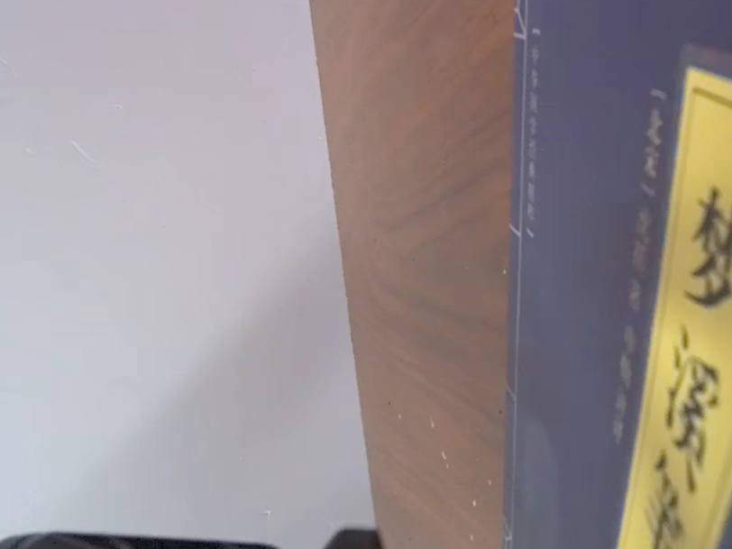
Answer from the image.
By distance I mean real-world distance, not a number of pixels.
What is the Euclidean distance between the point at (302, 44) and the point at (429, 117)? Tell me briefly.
~40.9 centimeters
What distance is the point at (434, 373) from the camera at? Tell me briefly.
30.8 centimeters from the camera.
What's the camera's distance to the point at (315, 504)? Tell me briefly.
I'd say 63.9 centimeters.
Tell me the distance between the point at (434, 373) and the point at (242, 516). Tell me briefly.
Just about 38.2 centimeters.
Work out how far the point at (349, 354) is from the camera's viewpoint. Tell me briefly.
Its depth is about 63.6 centimeters.
